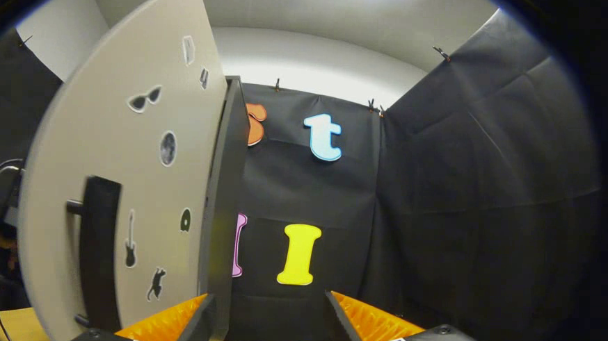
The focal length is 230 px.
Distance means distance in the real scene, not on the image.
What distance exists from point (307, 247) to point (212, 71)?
828 millimetres

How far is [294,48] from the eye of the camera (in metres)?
1.474

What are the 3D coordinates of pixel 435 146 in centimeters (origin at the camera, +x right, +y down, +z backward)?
(50.3, -11.4, -74.3)

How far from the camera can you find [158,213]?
0.207 meters

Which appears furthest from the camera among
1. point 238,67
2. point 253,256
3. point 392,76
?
point 392,76

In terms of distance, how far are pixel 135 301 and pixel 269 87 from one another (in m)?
1.130

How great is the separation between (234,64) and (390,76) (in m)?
1.206

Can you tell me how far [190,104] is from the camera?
0.278m

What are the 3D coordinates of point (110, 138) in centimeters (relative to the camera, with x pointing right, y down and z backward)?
(-14.4, -3.4, -12.1)

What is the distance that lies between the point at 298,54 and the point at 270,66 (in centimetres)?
26.6

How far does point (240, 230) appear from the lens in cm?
82.8

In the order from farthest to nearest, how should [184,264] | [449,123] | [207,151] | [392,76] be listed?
[392,76], [449,123], [207,151], [184,264]

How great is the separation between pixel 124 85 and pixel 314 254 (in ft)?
3.103

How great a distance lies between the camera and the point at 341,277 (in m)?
0.906

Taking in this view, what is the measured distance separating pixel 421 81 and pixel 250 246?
1108 millimetres

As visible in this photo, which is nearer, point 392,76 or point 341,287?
point 341,287

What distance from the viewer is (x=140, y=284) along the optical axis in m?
0.148

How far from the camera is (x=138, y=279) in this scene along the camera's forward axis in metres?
0.148

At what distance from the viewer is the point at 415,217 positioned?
2.523ft

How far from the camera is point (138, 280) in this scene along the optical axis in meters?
0.147

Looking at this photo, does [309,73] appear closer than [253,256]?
No

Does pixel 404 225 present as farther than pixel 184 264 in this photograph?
Yes

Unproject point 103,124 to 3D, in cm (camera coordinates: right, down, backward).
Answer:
(-14.2, -4.5, -11.1)
